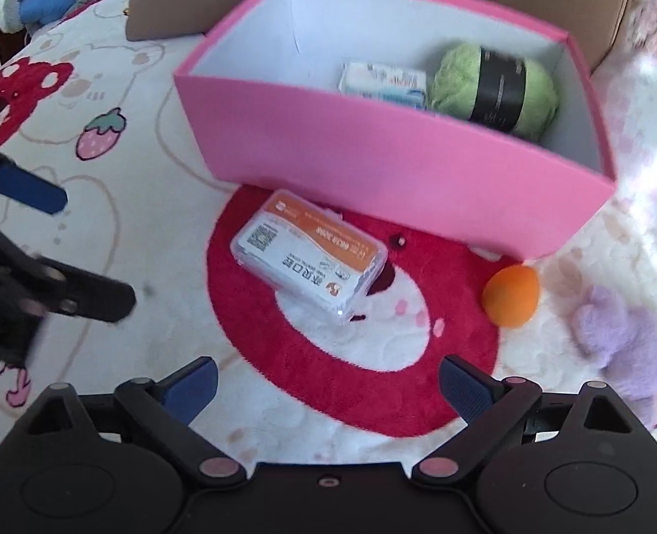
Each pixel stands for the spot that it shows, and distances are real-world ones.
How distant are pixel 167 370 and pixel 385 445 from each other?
0.15m

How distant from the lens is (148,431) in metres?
0.06

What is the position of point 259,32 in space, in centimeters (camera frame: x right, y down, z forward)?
(-6.1, -21.2, 28.3)

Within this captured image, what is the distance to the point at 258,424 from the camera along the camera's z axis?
0.676 ft

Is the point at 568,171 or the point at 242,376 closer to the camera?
the point at 568,171

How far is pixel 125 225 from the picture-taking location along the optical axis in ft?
0.90

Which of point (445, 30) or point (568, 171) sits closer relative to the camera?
point (568, 171)

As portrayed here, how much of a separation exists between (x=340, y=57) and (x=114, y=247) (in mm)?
304

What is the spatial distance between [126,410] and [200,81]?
7.78 inches

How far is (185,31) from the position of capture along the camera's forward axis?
1.310ft

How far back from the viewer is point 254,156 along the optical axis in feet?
0.84

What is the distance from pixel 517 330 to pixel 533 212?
0.09 meters

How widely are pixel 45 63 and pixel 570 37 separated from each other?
27.73 inches

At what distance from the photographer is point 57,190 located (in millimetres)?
177

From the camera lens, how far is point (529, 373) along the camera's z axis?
8.87 inches

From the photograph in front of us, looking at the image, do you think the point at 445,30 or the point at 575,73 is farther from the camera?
the point at 445,30

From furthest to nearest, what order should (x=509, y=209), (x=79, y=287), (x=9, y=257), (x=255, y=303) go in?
(x=255, y=303) → (x=509, y=209) → (x=79, y=287) → (x=9, y=257)

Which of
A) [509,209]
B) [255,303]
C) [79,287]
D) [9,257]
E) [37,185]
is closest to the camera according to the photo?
[9,257]

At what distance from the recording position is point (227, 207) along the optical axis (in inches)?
11.15

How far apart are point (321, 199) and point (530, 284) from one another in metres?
0.16

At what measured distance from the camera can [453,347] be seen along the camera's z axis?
23.5 cm

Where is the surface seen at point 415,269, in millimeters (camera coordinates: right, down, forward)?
(62, 2, 260)

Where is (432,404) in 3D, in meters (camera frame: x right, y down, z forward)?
(0.066, 0.086, 0.217)
